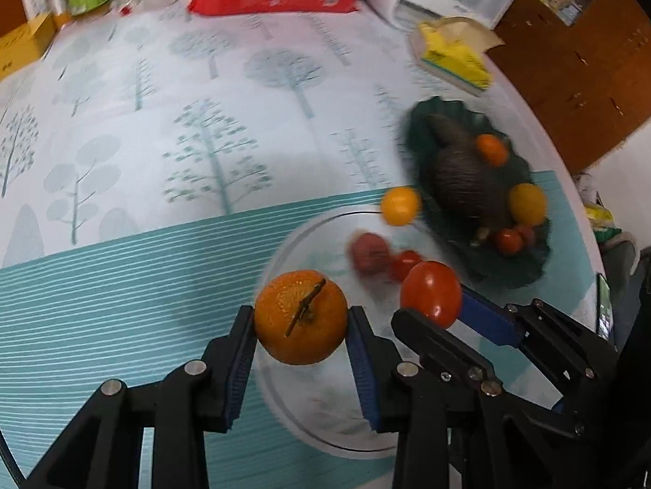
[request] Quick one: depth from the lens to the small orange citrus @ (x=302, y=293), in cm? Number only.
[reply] 10.3
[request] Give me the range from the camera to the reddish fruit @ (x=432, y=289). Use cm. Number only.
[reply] 12.7
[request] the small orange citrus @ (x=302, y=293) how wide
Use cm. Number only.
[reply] 3.5
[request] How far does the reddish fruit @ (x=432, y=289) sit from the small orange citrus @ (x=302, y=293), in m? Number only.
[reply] 0.068
